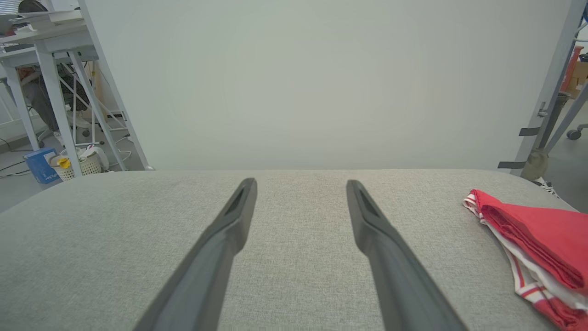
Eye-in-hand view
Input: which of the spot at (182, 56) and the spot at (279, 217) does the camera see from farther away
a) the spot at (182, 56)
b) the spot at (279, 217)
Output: a
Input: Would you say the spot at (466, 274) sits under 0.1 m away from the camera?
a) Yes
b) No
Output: b
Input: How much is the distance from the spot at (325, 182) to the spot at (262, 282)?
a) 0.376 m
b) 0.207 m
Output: b
